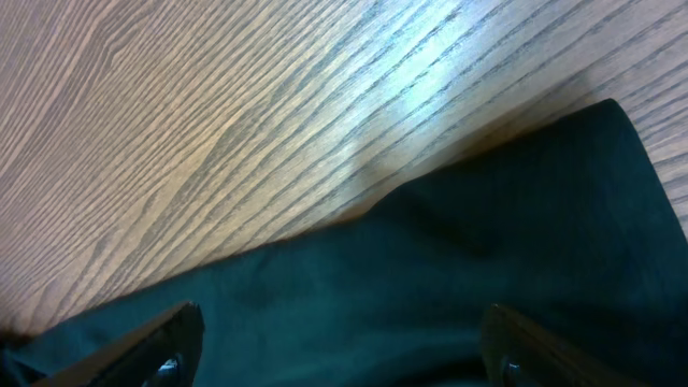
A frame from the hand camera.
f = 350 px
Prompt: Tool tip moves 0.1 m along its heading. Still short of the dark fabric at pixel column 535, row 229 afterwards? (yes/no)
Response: No.

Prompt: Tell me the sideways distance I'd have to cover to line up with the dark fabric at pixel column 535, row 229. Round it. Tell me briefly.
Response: Maybe 0.09 m to the right.

